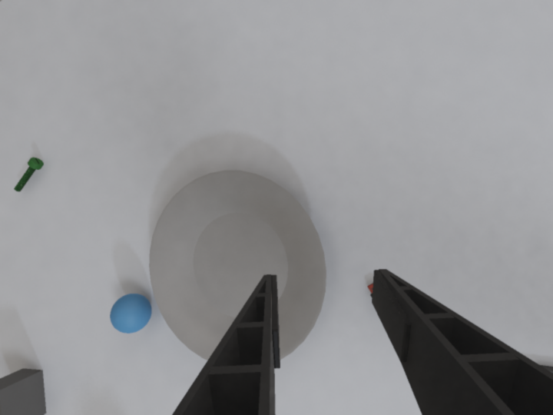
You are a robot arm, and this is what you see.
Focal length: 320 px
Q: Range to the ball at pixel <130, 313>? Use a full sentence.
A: The camera sees the ball at pixel <130, 313> at a depth of 12.3 in.
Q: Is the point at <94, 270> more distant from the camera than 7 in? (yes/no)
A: yes
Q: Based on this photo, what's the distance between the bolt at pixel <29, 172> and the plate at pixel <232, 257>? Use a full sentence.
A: The actual distance between the bolt at pixel <29, 172> and the plate at pixel <232, 257> is close to 11.8 in.
